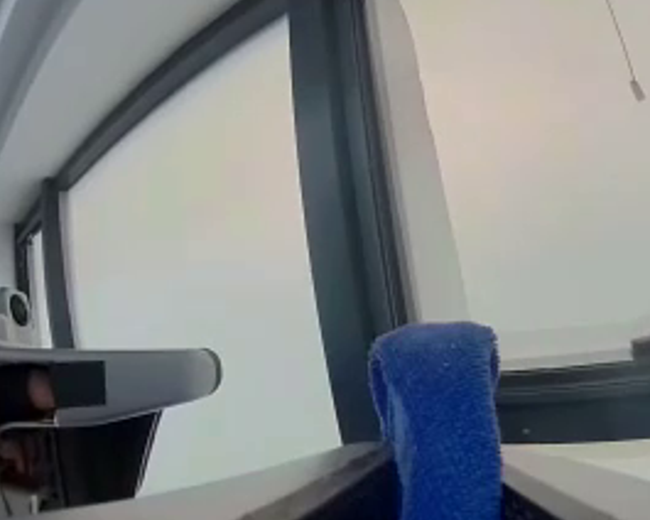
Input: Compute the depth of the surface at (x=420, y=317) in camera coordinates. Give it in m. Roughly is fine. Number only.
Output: 0.59
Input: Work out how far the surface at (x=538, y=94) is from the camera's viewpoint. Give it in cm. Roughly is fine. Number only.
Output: 46
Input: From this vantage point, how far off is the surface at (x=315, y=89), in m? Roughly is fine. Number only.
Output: 0.59
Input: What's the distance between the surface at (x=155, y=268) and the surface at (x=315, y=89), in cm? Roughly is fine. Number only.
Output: 77
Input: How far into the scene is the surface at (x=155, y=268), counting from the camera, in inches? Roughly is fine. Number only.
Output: 44
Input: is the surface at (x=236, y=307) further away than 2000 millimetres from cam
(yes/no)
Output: no
